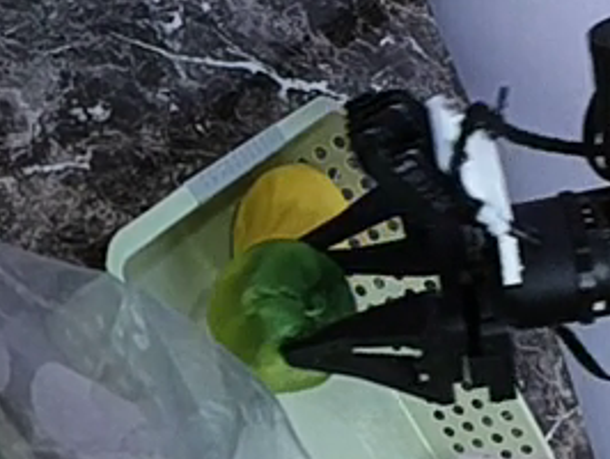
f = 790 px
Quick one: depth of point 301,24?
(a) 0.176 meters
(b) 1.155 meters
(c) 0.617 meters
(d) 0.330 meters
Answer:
(c) 0.617 meters
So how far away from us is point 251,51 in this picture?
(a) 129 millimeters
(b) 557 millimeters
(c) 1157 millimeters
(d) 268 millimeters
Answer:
(b) 557 millimeters
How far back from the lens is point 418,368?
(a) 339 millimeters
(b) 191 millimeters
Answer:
(a) 339 millimeters
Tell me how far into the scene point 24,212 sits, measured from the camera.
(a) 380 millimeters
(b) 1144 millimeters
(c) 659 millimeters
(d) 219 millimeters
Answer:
(a) 380 millimeters
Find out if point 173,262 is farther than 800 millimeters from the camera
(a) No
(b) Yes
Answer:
(a) No
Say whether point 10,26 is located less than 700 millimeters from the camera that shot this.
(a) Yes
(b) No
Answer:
(a) Yes
